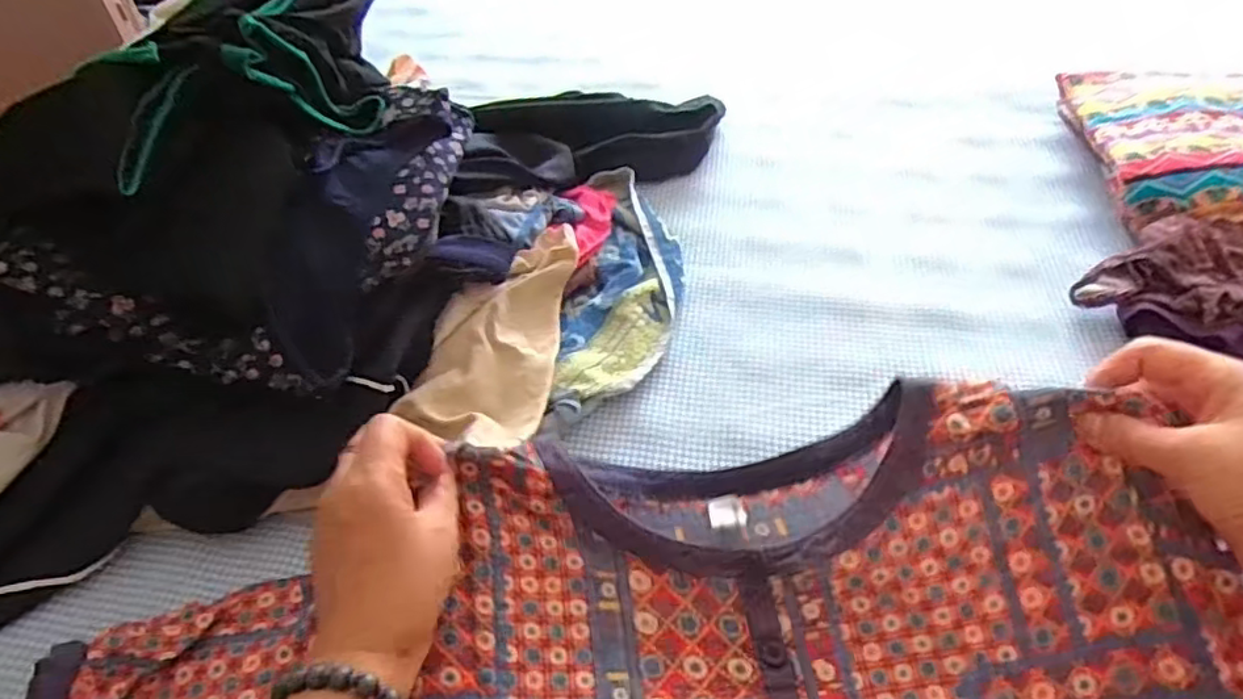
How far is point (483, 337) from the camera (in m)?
0.511
